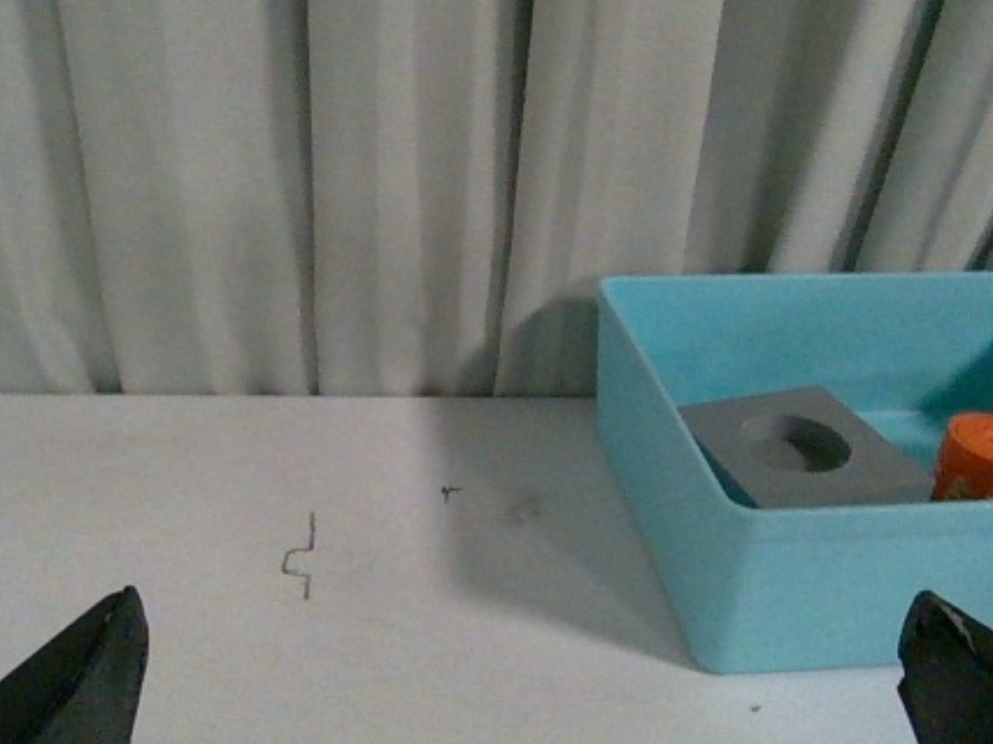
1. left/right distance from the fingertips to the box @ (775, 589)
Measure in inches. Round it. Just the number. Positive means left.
-6
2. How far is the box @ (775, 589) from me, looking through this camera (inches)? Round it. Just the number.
16
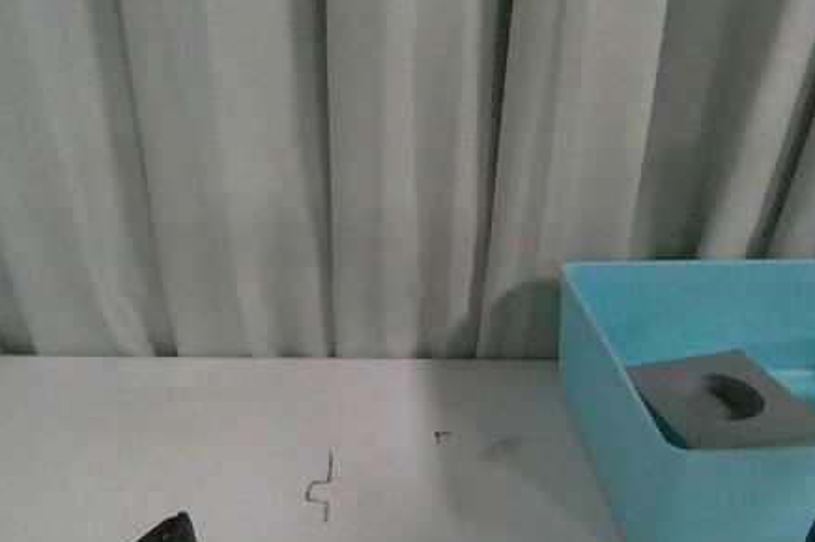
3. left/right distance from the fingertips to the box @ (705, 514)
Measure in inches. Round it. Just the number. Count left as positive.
-6
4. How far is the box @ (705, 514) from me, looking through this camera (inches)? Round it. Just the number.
16
